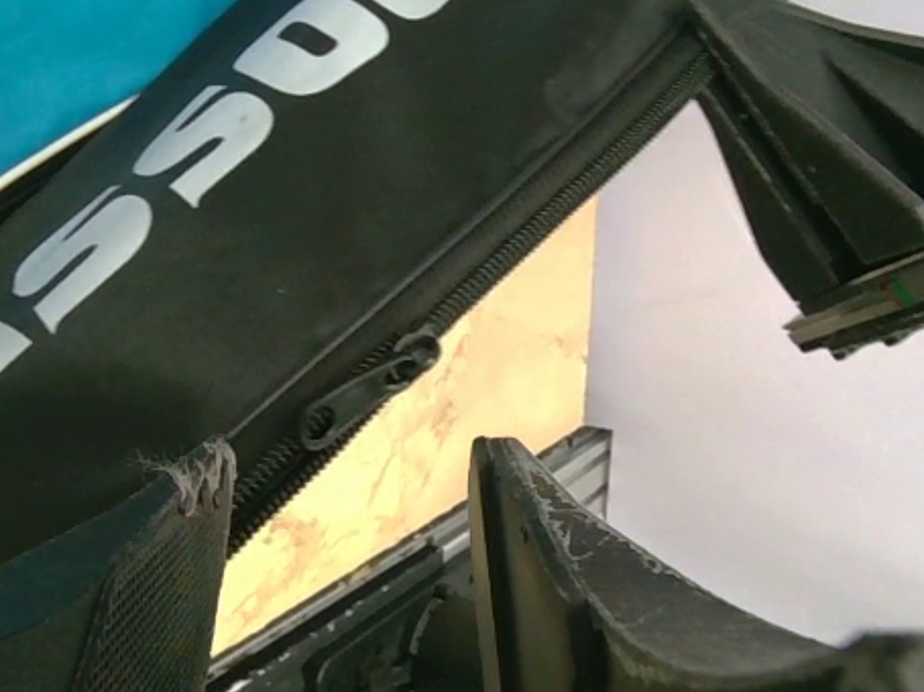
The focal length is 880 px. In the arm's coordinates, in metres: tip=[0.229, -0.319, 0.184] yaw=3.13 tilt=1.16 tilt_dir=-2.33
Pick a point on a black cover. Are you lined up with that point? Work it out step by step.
Black cover: at (214, 271)
Going straight down, the gripper lands at: (294, 444)
Gap right in the image: about 0.014 m (measured parallel to the ground, though from here the point appears left of the landing spot)
Gap up in the image: about 0.029 m
Image right, in the arm's axes = (cos(yaw), sin(yaw)) = (cos(3.13), sin(3.13)) = (-1.000, 0.012)
Image up, in the arm's axes = (-sin(yaw), cos(yaw)) = (-0.012, -1.000)
Move = gap right * image right + gap up * image up = 0.014 * (-1.000, 0.012) + 0.029 * (-0.012, -1.000) = (-0.014, -0.029) m
New position = tip + move = (0.229, -0.319) + (-0.014, -0.029) = (0.215, -0.348) m
Distance to move = sqrt((-0.014)^2 + (-0.029)^2) = 0.032 m
Lined up (within 0.02 m)? 0.032 >= 0.02, so no
